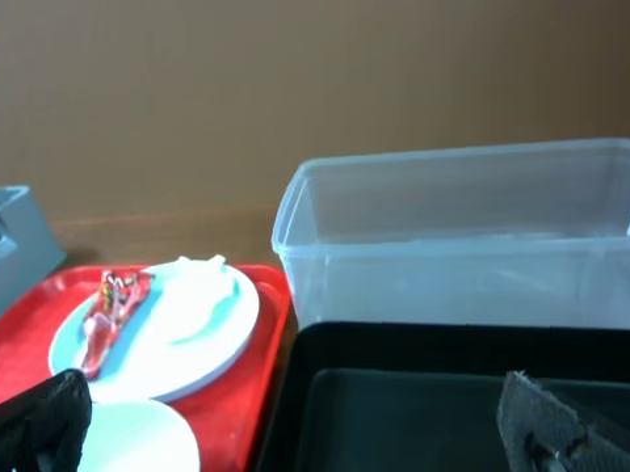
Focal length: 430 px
- Seen from the camera, which is farther off, pixel (311, 176) or pixel (100, 357)?
- Pixel (311, 176)
- Estimate the true distance between pixel (311, 176) and the black tray at (456, 395). Answer in inches.
- 9.4 inches
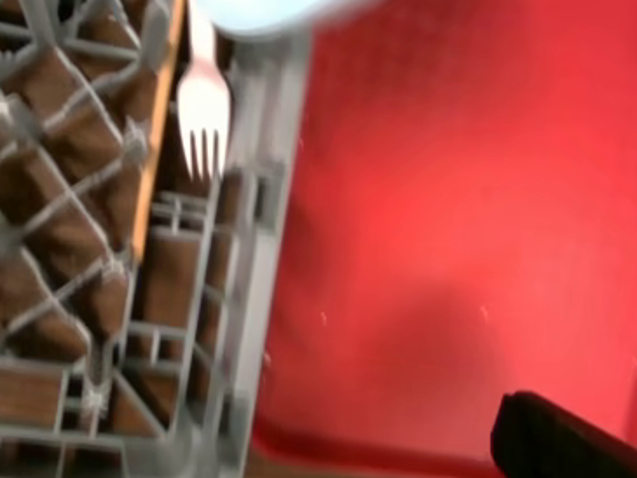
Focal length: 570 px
- Seen from the camera, which is farther off, the white fork at (203, 102) or pixel (376, 253)?
- Pixel (376, 253)
- Estimate the true distance between the chopsticks at (164, 102) and the white fork at (203, 102). Answer in inches.
- 0.9 inches
